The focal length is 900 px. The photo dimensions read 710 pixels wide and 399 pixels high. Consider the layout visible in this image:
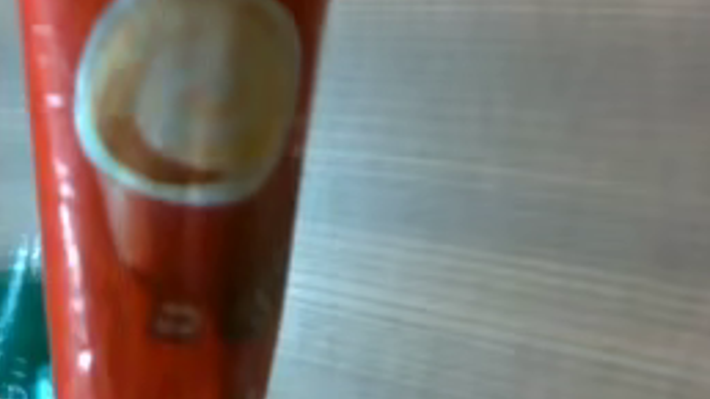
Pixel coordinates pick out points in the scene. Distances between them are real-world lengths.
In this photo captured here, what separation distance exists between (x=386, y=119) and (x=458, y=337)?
0.184 ft

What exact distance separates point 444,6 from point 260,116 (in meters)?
0.169

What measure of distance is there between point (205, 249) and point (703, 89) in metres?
0.162

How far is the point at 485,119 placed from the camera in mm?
221

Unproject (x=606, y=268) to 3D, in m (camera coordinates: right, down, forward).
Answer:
(0.052, 0.015, 0.206)

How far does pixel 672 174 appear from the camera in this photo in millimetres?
204

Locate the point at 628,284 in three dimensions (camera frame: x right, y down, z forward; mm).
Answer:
(56, 19, 203)

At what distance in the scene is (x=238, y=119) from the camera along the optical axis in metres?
0.066

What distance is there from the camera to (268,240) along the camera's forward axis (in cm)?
7.0

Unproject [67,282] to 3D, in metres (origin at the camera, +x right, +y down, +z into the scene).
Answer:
(-0.023, 0.007, 0.069)

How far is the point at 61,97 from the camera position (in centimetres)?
6.5

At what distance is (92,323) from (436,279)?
0.155 m

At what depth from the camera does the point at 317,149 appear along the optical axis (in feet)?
0.772

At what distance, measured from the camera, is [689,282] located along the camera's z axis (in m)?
0.200

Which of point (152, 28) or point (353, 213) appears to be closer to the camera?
point (152, 28)

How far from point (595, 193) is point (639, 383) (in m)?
0.041

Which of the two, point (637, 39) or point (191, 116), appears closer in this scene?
point (191, 116)

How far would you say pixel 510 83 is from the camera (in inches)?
8.67

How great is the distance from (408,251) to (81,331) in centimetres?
15.7

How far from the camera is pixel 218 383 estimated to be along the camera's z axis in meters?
0.069
